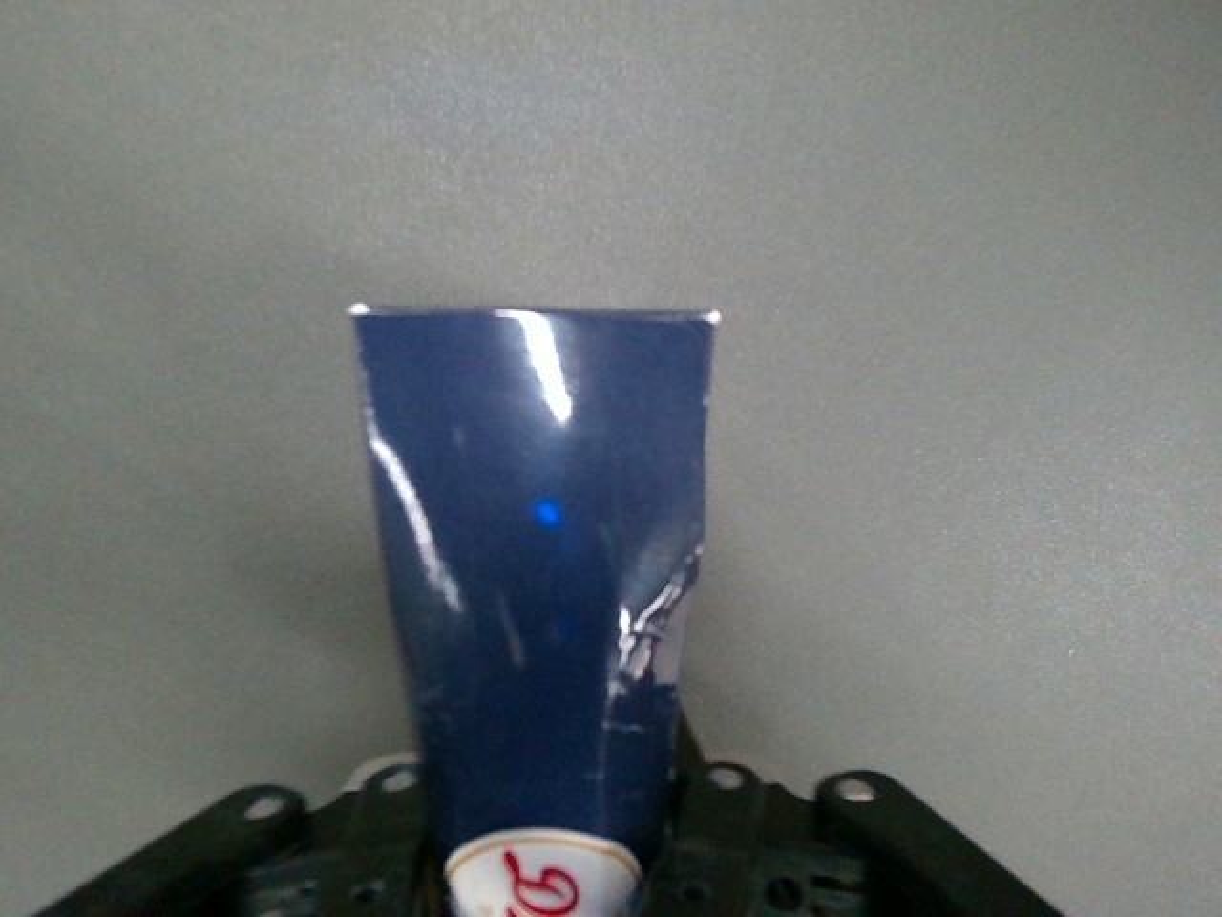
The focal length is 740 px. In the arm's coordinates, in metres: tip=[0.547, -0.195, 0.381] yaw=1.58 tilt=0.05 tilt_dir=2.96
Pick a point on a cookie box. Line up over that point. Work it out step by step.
Cookie box: pixel (537, 575)
Spot straight below the gripper: (562, 694)
Error right in the image ≈ 0.002 m
Error up in the image ≈ 0.048 m
Image right, in the arm's axes = (cos(yaw), sin(yaw)) = (cos(1.58), sin(1.58)) = (-0.009, 1.000)
Image up, in the arm's axes = (-sin(yaw), cos(yaw)) = (-1.000, -0.009)
Move = error right * image right + error up * image up = 0.002 * (-0.009, 1.000) + 0.048 * (-1.000, -0.009) = (-0.048, 0.002) m
Target = tip + move = (0.547, -0.195) + (-0.048, 0.002) = (0.499, -0.193) m
Length of the move = sqrt((-0.048)^2 + 0.002^2) = 0.048 m
Lined up before moving (within 0.02 m)? 0.048 >= 0.02, so no
